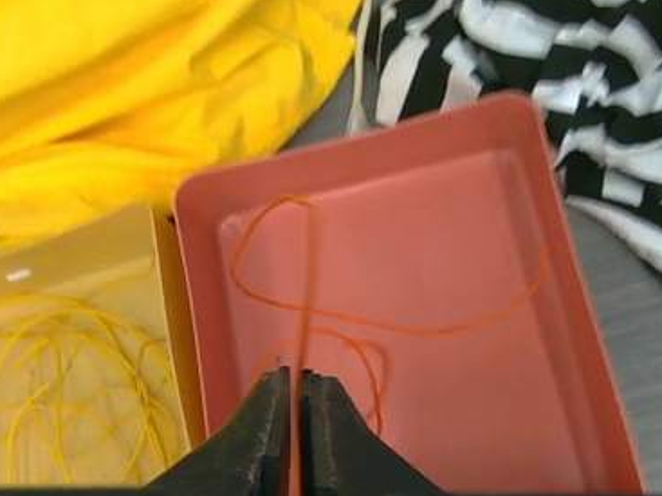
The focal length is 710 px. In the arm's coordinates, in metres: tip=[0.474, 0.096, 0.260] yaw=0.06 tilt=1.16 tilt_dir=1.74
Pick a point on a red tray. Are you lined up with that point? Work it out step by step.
Red tray: at (439, 210)
Going straight down, the gripper lands at: (410, 463)
Error right in the picture ~ 0.020 m
Error up in the picture ~ 0.134 m
Picture right, in the arm's axes = (cos(yaw), sin(yaw)) = (cos(0.06), sin(0.06)) = (0.998, 0.060)
Picture up, in the arm's axes = (-sin(yaw), cos(yaw)) = (-0.060, 0.998)
Move = error right * picture right + error up * picture up = 0.020 * (0.998, 0.060) + 0.134 * (-0.060, 0.998) = (0.012, 0.135) m
New position = tip + move = (0.474, 0.096) + (0.012, 0.135) = (0.486, 0.231) m
Distance to move = sqrt(0.012**2 + 0.135**2) = 0.136 m
Lined up (within 0.02 m)? 0.136 >= 0.02, so no
